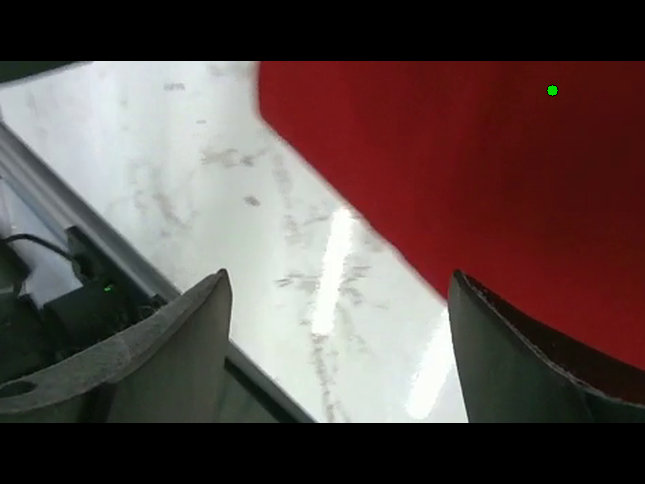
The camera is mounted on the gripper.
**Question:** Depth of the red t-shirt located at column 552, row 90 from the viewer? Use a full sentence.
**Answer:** By my estimate, the red t-shirt located at column 552, row 90 is 17.0cm from the camera.

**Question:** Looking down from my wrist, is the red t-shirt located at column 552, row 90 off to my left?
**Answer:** No.

